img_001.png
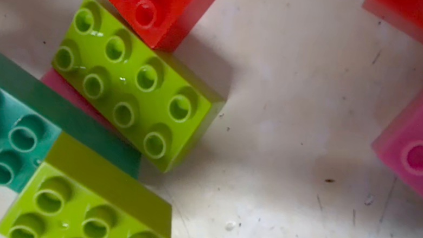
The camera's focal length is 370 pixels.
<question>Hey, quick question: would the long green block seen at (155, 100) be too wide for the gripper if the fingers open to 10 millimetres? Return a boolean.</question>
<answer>True</answer>
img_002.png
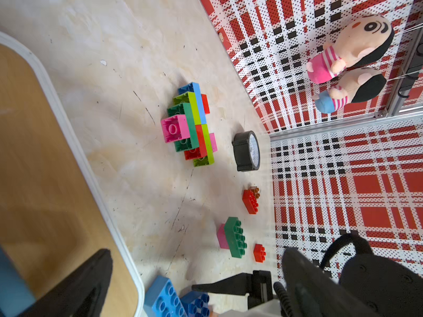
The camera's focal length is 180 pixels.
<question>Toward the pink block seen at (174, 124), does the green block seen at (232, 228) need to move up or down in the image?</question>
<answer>Up</answer>
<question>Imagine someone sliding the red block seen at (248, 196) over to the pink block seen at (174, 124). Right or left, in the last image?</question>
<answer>Left</answer>
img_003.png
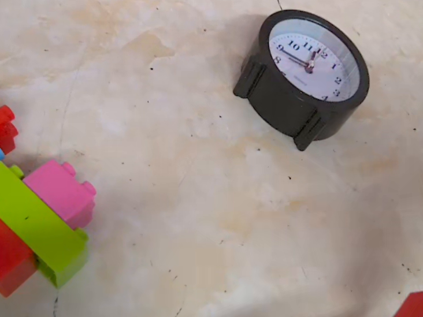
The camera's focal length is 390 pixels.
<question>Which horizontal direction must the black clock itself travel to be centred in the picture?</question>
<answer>Left</answer>
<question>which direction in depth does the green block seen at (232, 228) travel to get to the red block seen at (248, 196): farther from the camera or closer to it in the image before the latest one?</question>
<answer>Farther</answer>
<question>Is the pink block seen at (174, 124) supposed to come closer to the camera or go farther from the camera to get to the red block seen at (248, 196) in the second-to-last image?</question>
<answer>Farther</answer>
